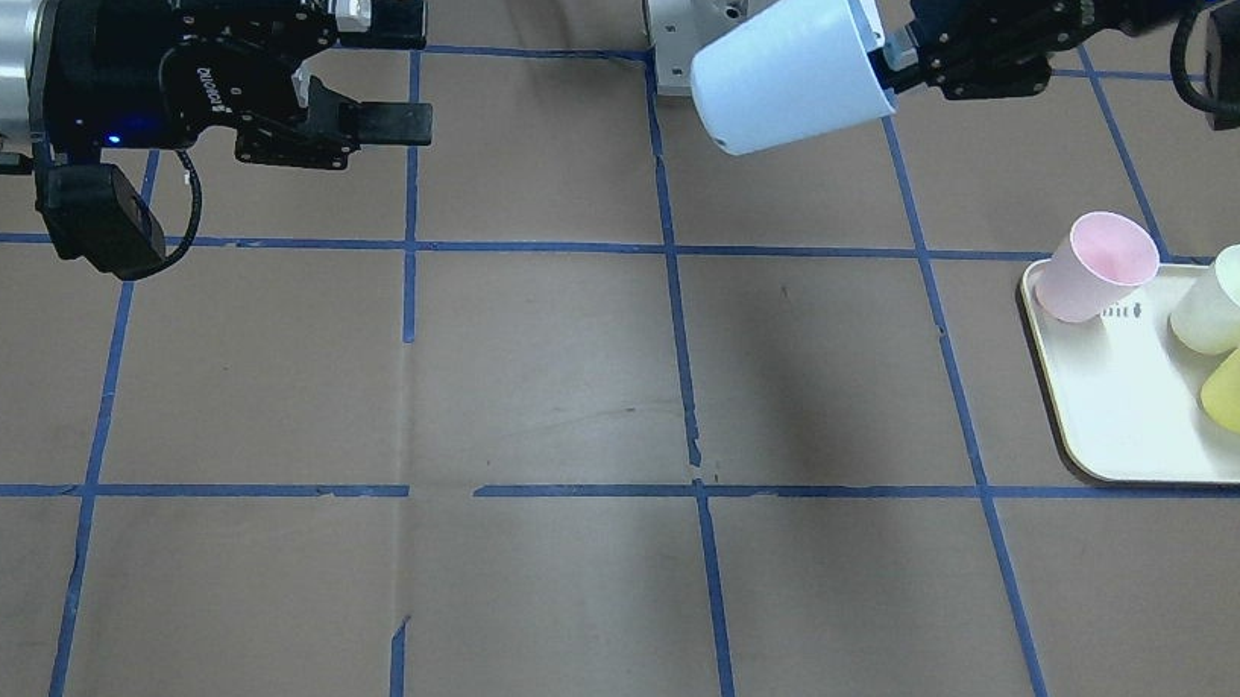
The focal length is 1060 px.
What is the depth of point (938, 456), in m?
0.892
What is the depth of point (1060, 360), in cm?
94.0
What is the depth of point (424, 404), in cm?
89.3
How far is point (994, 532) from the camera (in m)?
0.862
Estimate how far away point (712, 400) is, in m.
0.906
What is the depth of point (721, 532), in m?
0.848
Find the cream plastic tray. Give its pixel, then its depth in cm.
(1123, 391), 92.8 cm
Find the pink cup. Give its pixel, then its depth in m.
(1104, 257), 0.942 m
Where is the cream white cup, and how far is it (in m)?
(1221, 304), 0.895 m
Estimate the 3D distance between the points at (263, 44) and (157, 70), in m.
0.048
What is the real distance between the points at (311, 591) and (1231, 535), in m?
0.745
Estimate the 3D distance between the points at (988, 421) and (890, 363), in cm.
9.3
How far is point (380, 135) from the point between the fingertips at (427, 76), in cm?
5.2
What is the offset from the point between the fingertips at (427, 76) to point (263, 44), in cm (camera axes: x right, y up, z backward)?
-7.2, 0.7, 3.1
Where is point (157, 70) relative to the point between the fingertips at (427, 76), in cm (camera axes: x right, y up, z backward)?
-11.8, -0.6, 3.8
